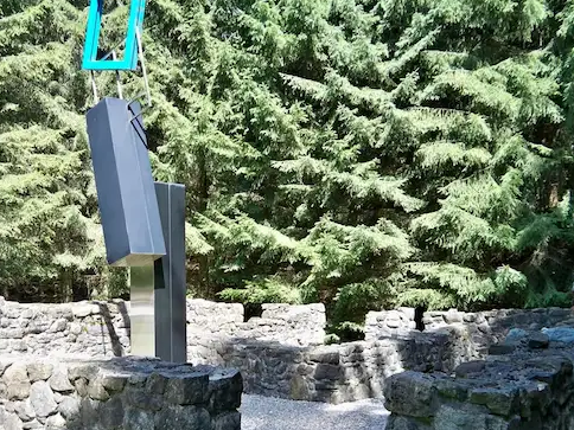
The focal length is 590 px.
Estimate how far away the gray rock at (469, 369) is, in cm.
335.0
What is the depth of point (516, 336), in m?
5.508
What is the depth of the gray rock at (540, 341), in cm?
434.0
